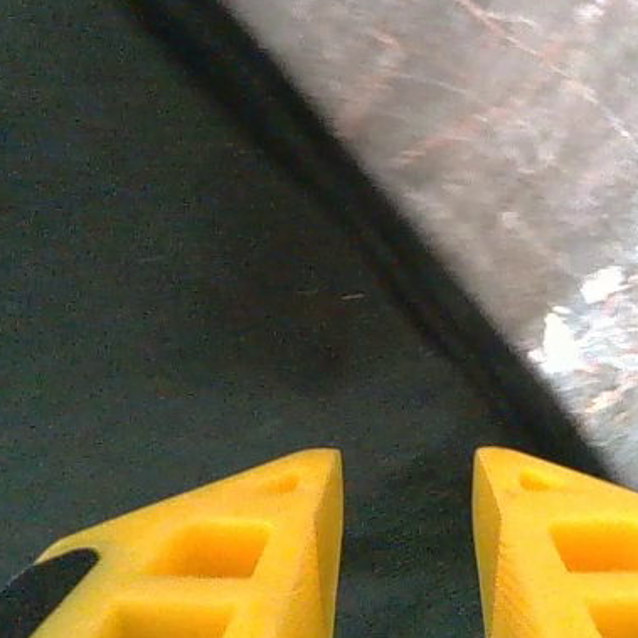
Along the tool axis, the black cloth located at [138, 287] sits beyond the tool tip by 2 centimetres.
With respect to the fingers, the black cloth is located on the left.
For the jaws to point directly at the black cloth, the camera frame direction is up.
